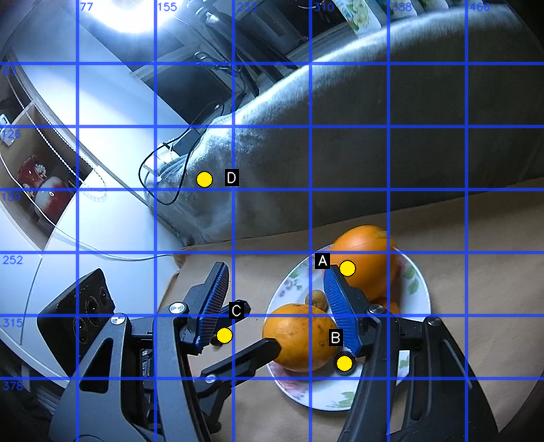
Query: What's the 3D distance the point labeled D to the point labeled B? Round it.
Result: 12 inches
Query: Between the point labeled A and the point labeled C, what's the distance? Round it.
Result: 10 inches
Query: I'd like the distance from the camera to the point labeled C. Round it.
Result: 12 inches
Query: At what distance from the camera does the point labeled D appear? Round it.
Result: 12 inches
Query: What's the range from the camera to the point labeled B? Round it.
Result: 6 inches
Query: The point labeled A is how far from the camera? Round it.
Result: 6 inches
